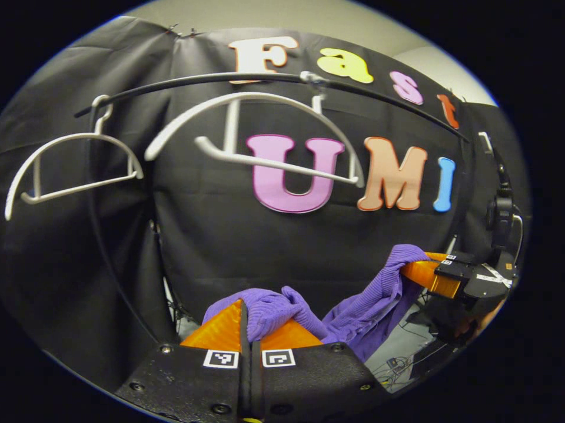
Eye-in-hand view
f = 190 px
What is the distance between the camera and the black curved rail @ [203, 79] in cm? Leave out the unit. 18.1
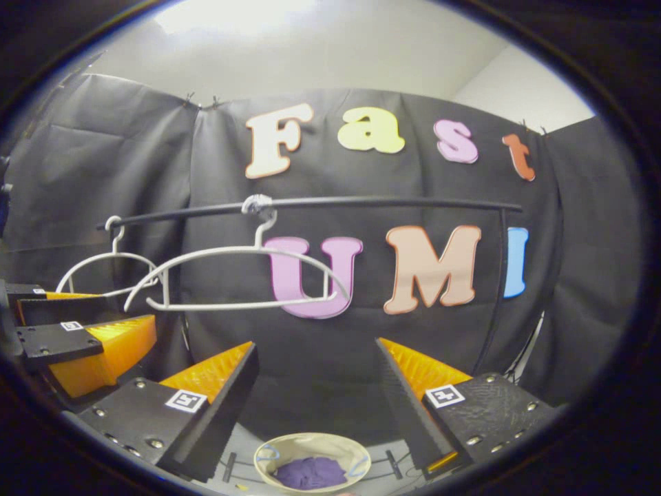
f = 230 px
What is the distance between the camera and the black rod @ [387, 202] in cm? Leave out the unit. 33.9
